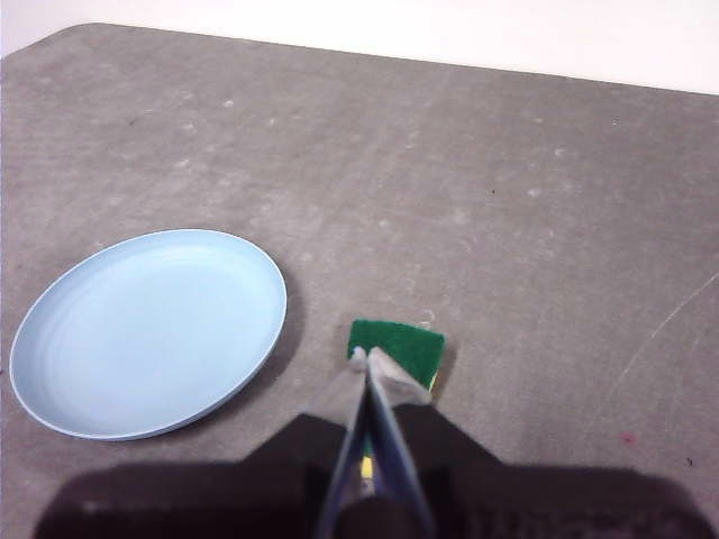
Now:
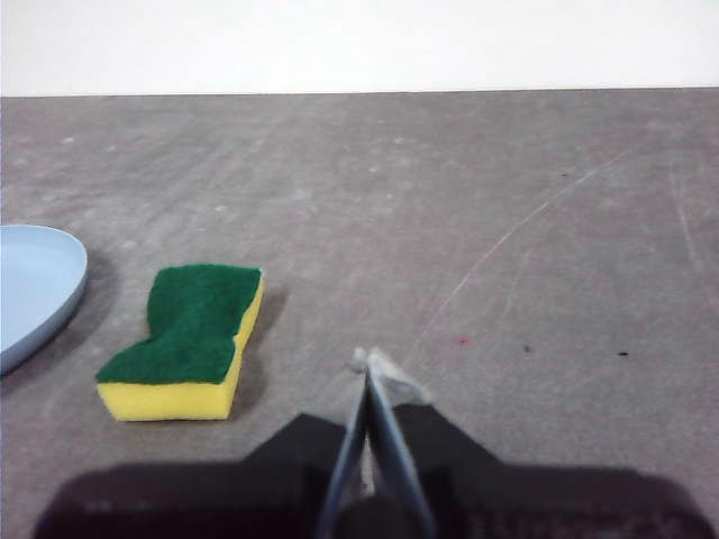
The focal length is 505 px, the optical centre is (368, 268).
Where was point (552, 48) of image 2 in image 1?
out of view
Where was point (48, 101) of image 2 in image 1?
[199, 41]
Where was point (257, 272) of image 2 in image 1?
[441, 338]
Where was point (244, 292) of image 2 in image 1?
[431, 360]
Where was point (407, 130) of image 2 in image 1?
[567, 139]
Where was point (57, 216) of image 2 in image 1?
[237, 208]
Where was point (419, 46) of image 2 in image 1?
[592, 31]
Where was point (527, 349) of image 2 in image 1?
[690, 463]
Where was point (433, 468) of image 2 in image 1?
on the gripper
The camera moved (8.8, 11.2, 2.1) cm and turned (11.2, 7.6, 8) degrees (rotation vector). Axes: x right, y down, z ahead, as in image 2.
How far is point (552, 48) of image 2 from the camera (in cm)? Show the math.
Same point in image 1: out of view, so can't triangulate
Estimated depth: about 69.5 cm
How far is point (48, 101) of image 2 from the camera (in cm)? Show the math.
Same point in image 1: (199, 41)
Lens distortion: small
Without the rotation = (199, 41) rotated by (-11.2, -7.6, -8) degrees = (110, 171)
Shift in y = 171 - 101 = 70 px
Pixels from centre = 171 - 268 = -97 px
Depth = (focal length * move down - pixels from centre * move ahead) / shift = (505 * 11.2 - (-97) * 2.1) / 70 = (5656 - (-203.7)) / 70 = 5859.7 / 70 = 83.7 cm
